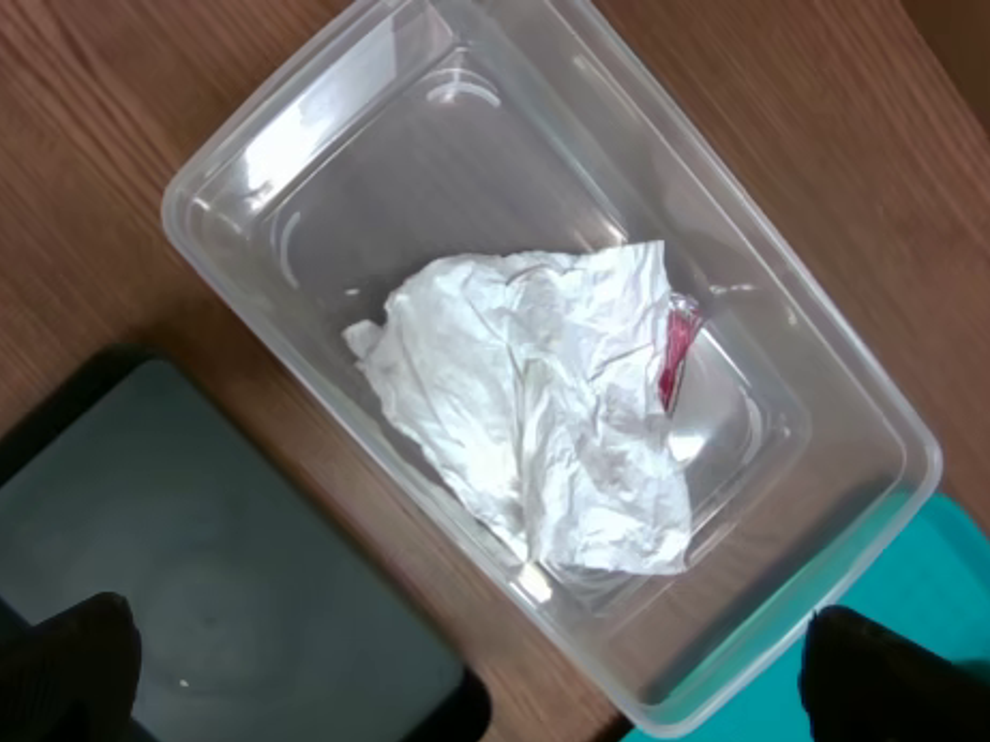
Operator: The white tissue at [511, 357] is on the left or the right of the end effector?
(1) right (2) left
Robot: (1)
Operator: Compute the distance along the gripper's forward axis from the finger tips to the white tissue at [511, 357].
(1) 55.6 cm (2) 15.8 cm (3) 36.5 cm (4) 24.0 cm
Robot: (4)
